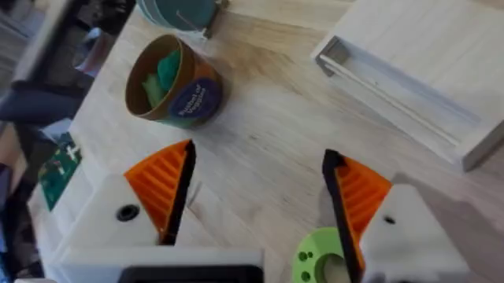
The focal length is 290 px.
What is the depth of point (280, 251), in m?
0.337
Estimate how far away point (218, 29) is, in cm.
54.3
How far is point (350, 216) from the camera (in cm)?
16.9
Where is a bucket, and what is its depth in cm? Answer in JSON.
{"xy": [190, 103], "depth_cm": 42.6}
